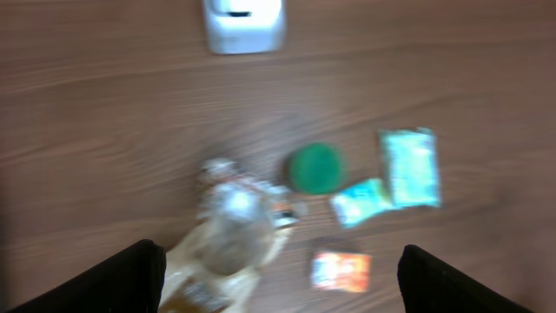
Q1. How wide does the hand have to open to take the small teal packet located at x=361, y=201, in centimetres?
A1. 5.1 centimetres.

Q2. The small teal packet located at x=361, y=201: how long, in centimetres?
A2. 8.1 centimetres.

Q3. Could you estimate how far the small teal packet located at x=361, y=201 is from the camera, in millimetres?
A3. 411 millimetres.

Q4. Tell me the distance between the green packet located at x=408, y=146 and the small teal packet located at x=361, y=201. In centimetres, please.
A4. 11.8 centimetres.

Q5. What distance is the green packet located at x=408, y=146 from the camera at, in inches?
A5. 17.2 inches.

